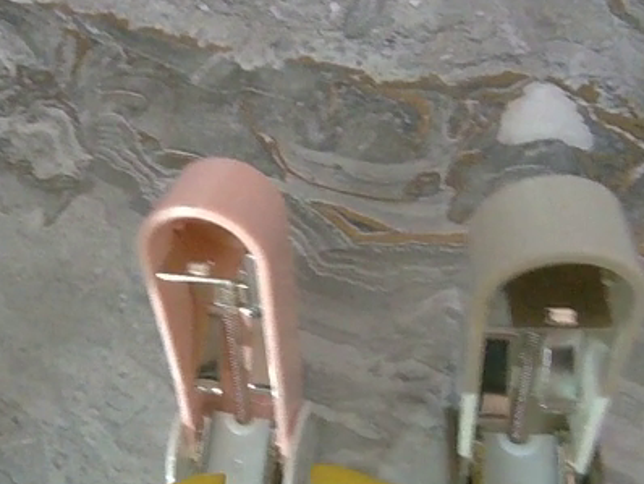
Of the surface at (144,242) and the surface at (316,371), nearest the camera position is the surface at (144,242).
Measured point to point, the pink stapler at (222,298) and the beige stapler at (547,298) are 0.053 m apart.
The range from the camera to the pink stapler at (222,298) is 0.111 m.
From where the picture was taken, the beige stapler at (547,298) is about 0.087 m away.
